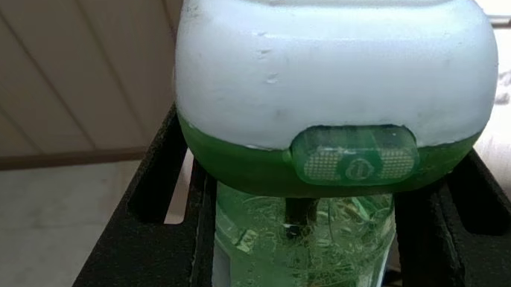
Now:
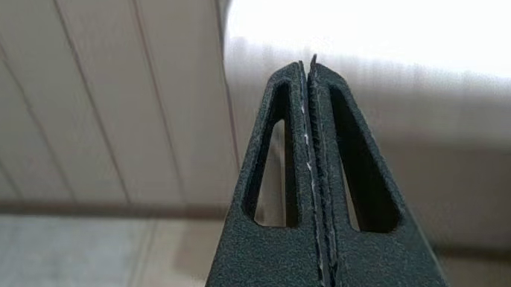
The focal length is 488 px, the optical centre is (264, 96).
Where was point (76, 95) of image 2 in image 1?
[24, 66]
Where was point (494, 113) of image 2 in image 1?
hidden
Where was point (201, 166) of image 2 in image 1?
[161, 114]
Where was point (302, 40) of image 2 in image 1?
hidden
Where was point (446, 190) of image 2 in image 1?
hidden
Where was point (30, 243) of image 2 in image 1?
[6, 197]
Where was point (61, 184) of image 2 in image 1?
[24, 140]
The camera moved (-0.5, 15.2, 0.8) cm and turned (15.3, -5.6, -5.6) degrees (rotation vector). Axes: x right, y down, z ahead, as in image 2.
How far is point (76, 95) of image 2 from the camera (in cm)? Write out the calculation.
Match in image 1: (24, 66)
Lens distortion: small
Without the rotation = (24, 66) rotated by (-15.3, 5.6, 5.6) degrees = (76, 176)
Parallax in y = 176 - 95 = 81 px
Pixels from centre = 176 - 96 = 80 px
Depth = (focal length × move down - pixels from centre × move ahead) / parallax = (488 × 15.2 - 80 × 0.8) / 81 = (7417.6 - 64) / 81 = 7353.6 / 81 = 90.8 cm
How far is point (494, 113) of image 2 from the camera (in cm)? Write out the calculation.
Match in image 1: hidden, so can't triangulate
Depth ≈ 28.4 cm
